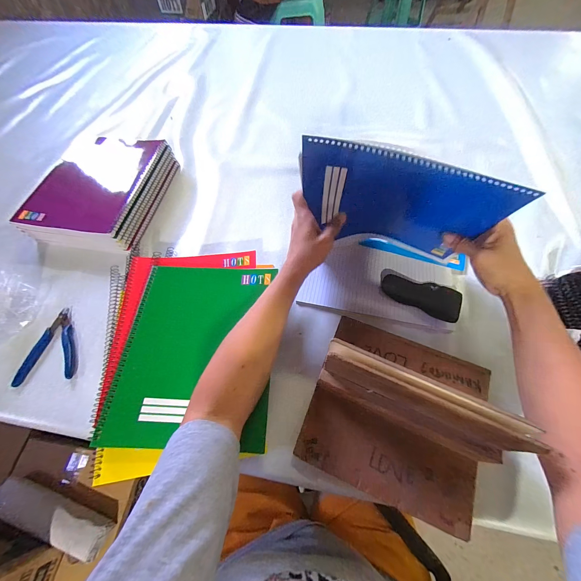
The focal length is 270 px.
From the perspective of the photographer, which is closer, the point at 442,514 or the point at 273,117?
the point at 442,514

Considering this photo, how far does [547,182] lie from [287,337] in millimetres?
592

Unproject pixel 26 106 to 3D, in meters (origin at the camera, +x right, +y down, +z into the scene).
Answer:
(-0.728, -0.507, 0.732)

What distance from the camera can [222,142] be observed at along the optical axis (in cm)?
63.6

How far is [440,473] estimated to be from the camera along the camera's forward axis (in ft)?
1.012

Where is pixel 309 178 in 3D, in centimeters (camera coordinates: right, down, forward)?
(2.4, -14.5, 34.2)

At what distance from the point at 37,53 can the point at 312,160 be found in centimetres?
119.1

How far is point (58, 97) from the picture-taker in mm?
749

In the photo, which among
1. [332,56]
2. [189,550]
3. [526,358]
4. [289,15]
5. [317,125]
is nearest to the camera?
[189,550]

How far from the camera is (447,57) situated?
71.9 cm

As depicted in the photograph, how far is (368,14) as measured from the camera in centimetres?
203.6

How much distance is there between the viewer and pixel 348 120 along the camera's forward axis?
642 millimetres

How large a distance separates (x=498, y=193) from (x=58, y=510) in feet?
3.208

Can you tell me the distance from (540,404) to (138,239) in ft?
2.038

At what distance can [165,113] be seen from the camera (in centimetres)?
69.2

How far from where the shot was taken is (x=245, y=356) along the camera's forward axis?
0.987ft

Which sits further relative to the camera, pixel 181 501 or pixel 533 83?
pixel 533 83

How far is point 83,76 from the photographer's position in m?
0.795

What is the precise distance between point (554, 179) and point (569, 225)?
12.1 centimetres

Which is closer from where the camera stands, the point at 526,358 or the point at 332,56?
the point at 526,358

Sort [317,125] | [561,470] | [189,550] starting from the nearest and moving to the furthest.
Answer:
[189,550], [561,470], [317,125]

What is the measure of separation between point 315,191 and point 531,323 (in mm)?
296

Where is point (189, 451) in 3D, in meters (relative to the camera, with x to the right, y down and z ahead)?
(-0.085, 0.135, 0.223)
